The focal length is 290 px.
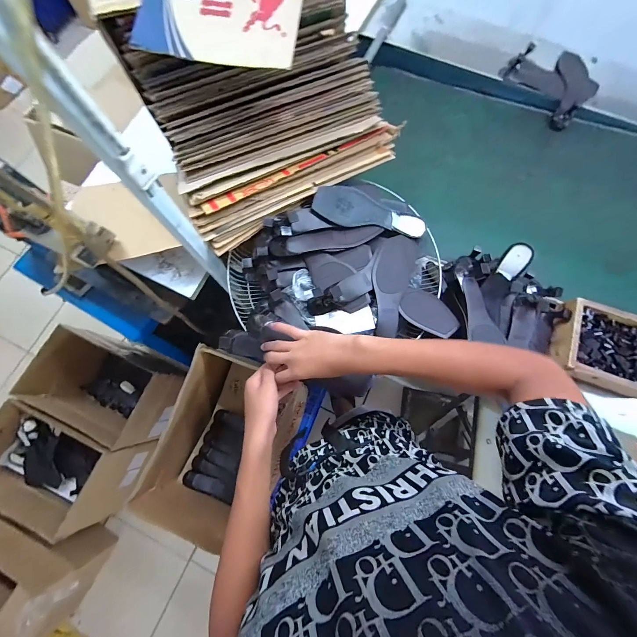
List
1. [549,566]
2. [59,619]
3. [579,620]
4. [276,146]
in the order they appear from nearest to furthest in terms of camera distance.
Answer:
[579,620]
[549,566]
[276,146]
[59,619]

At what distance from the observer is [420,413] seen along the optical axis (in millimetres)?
1394

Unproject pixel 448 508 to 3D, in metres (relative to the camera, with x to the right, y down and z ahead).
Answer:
(0.107, 0.156, 0.240)

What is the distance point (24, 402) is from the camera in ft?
3.309

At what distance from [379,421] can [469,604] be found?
1.190 ft

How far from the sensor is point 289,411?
810 mm

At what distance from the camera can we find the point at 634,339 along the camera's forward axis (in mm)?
577

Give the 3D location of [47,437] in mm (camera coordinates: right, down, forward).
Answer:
(-1027, 451, 1108)

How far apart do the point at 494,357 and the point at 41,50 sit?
54.1cm

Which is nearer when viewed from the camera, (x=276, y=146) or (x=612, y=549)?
(x=612, y=549)

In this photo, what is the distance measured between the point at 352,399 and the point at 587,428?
3.565 ft

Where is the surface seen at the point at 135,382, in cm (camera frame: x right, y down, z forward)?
(-81.6, 28.7, 130.6)

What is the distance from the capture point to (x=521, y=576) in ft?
0.597

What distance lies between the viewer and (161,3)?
47.4 centimetres

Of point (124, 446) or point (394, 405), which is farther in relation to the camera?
point (394, 405)

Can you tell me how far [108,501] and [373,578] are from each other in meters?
1.255

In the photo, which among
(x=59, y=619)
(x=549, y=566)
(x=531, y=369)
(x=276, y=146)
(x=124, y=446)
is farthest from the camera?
(x=59, y=619)

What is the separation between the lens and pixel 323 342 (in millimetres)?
440

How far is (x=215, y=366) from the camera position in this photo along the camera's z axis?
3.128 feet

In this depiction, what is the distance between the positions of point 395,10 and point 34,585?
6.807 feet

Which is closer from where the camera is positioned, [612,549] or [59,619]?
[612,549]

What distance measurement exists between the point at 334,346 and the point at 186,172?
0.440 metres

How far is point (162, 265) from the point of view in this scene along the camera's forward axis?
0.654 meters
